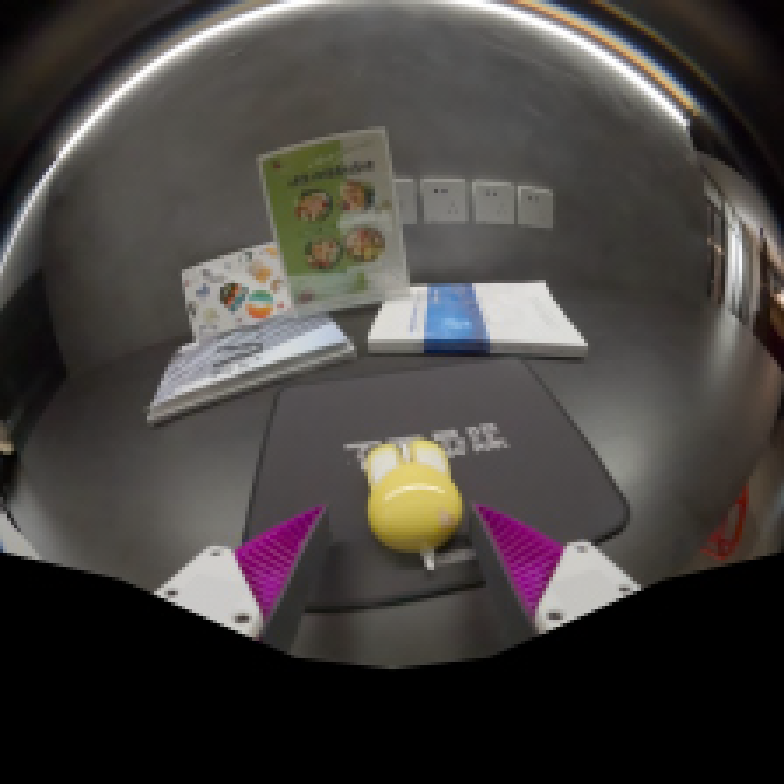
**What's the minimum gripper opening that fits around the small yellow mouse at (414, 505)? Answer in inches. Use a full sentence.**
To fit around the small yellow mouse at (414, 505), the fingers should spread 2.1 inches.

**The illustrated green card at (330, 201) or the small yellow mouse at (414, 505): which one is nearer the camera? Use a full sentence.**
Looking at the illustrated green card at (330, 201) and the small yellow mouse at (414, 505), the camera sits closer to the small yellow mouse.

